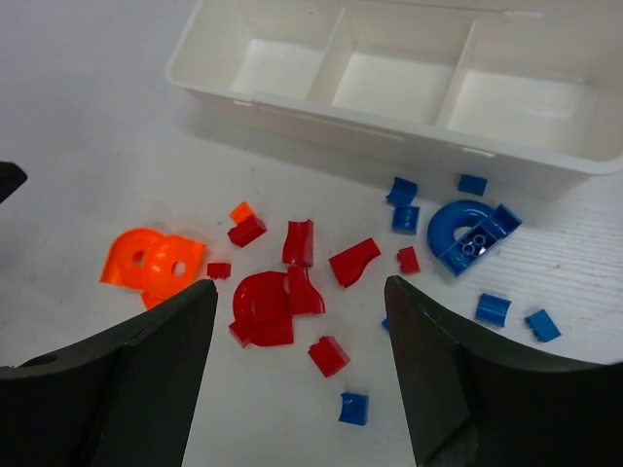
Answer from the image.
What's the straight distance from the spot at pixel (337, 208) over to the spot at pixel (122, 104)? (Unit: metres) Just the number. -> 0.244
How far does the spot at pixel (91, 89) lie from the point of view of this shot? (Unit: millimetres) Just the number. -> 382
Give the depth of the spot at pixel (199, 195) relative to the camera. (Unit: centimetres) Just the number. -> 31.0
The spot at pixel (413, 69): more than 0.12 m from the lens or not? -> Yes.
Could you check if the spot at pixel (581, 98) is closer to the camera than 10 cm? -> No.
